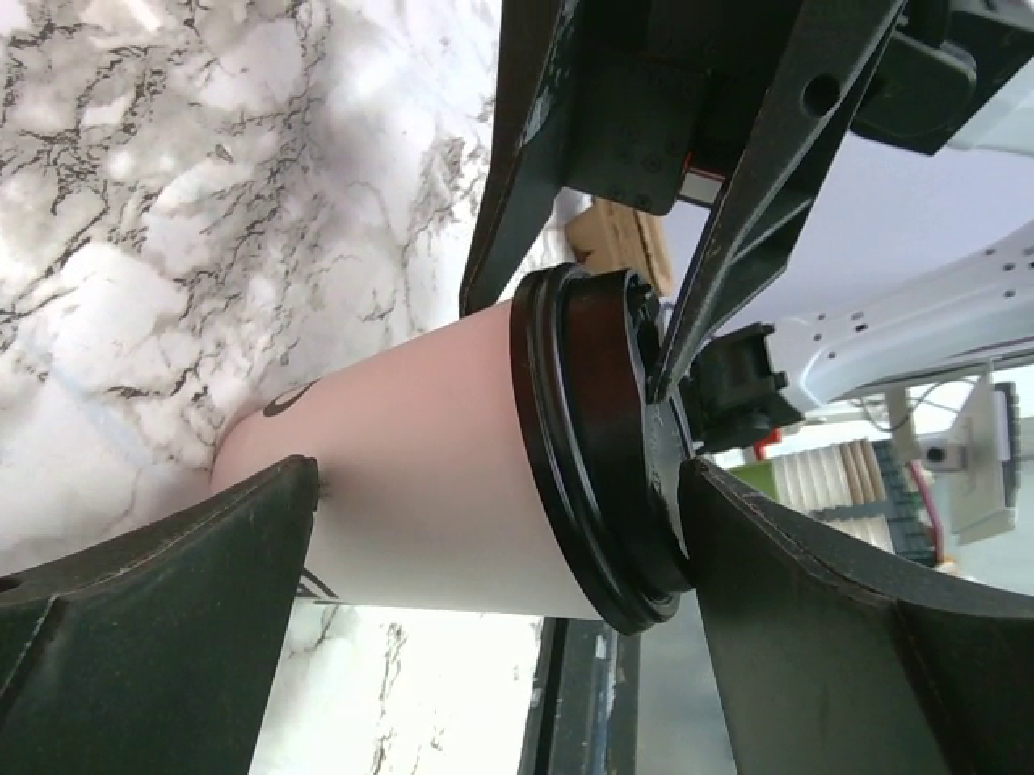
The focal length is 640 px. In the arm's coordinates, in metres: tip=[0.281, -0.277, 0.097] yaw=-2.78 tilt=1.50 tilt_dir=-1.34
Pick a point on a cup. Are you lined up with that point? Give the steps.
Cup: at (496, 459)
Going straight down, the gripper lands at: (240, 530)
Error right in the image ≈ -0.018 m (measured parallel to the ground, though from here the point appears right of the landing spot)
Error up in the image ≈ -0.006 m (measured parallel to the ground, though from here the point appears above the landing spot)
Image right, in the arm's axes = (cos(yaw), sin(yaw)) = (cos(-2.78), sin(-2.78)) = (-0.935, -0.354)
Image up, in the arm's axes = (-sin(yaw), cos(yaw)) = (0.354, -0.935)
Move = error right × image right + error up × image up = -0.018 × (-0.935, -0.354) + (-0.006) × (0.354, -0.935) = (0.015, 0.012) m
Goal = tip + move = (0.281, -0.277) + (0.015, 0.012) = (0.296, -0.265) m
Distance to move = √(0.015² + 0.012²) = 0.019 m
Lined up (within 0.02 m)? 0.019 < 0.02, so yes
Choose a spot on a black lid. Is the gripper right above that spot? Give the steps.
Black lid: at (608, 451)
Going straight down, the gripper lands at: (240, 530)
Error right in the image ≈ -0.011 m (measured parallel to the ground, though from here the point appears right of the landing spot)
Error up in the image ≈ -0.007 m (measured parallel to the ground, though from here the point appears above the landing spot)
Image right, in the arm's axes = (cos(yaw), sin(yaw)) = (cos(-2.78), sin(-2.78)) = (-0.935, -0.354)
Image up, in the arm's axes = (-sin(yaw), cos(yaw)) = (0.354, -0.935)
Move = error right × image right + error up × image up = -0.011 × (-0.935, -0.354) + (-0.007) × (0.354, -0.935) = (0.008, 0.010) m
Goal = tip + move = (0.281, -0.277) + (0.008, 0.010) = (0.289, -0.267) m
Distance to move = √(0.008² + 0.010²) = 0.013 m
Lined up (within 0.02 m)? 0.013 < 0.02, so yes
